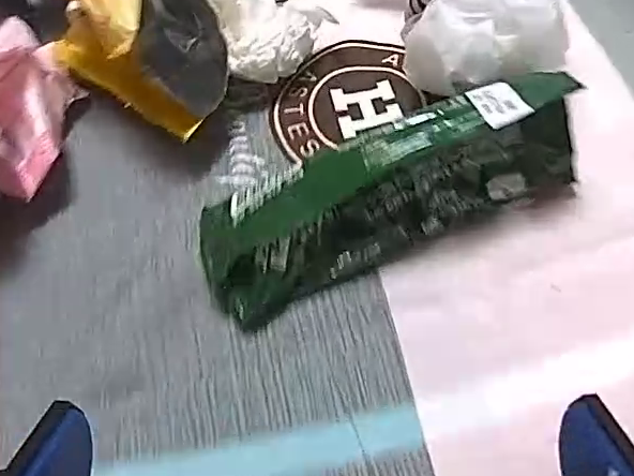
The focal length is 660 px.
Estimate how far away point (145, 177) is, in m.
0.27
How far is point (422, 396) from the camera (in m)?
0.21
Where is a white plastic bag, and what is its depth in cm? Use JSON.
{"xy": [483, 15], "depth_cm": 23.4}
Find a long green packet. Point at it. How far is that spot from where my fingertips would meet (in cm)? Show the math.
Where the fingertips would meet: at (336, 411), depth ~ 12.9 cm
Long green packet: at (391, 198), depth ~ 22.5 cm
Forward = object depth - fingertip depth = 22.5 - 12.9 = 9.6 cm
Right of the fingertips ~ 2.0 cm
Down from the fingertips ~ -4.7 cm
Distance = sqrt(forward**2 + right**2 + down**2) = sqrt(9.6**2 + 2.0**2 + (-4.7)**2) = 10.9 cm
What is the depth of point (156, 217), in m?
0.26
